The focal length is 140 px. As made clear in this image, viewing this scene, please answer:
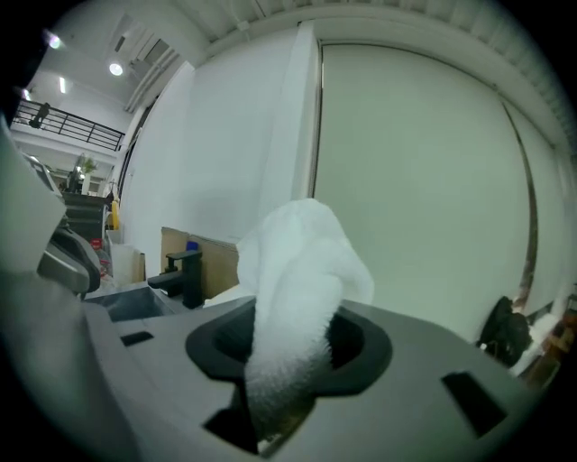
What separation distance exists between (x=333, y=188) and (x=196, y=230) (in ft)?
1.810

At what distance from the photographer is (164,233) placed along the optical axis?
546 millimetres

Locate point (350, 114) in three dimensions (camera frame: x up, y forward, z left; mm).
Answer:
(498, 459, -272)

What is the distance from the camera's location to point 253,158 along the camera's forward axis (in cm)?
41.7

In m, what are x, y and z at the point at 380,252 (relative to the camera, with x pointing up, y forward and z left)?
(-0.086, 0.423, -0.330)

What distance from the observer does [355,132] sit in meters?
0.453

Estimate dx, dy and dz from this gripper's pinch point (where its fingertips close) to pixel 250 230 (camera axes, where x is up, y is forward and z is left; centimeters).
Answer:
(4.5, 29.6, 10.8)

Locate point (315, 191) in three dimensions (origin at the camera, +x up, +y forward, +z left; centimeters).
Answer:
(13.6, 49.2, -10.1)

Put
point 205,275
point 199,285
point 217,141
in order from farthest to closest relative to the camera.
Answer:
point 217,141 > point 205,275 > point 199,285

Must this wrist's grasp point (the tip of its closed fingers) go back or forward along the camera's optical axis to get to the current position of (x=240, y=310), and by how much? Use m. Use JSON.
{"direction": "back", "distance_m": 0.032}

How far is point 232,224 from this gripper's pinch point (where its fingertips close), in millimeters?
373

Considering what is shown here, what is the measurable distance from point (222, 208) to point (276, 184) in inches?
8.82

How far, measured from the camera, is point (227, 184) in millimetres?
445

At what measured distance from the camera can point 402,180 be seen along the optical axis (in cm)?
40.2

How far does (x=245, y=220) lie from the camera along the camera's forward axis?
41.1 cm

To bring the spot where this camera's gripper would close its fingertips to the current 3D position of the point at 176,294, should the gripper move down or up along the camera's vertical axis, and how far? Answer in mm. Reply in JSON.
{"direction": "down", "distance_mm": 173}

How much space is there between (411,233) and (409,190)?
157 millimetres

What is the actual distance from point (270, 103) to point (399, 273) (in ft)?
2.670

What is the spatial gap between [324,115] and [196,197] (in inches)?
25.91

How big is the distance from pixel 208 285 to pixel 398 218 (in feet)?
2.319

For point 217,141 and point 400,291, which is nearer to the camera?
point 400,291

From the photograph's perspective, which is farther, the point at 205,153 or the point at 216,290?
the point at 205,153

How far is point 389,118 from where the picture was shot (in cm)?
40.9

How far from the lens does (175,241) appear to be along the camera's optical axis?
498 millimetres

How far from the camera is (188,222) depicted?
1.649 feet

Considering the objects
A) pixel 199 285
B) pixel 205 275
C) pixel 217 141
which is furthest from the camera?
pixel 217 141
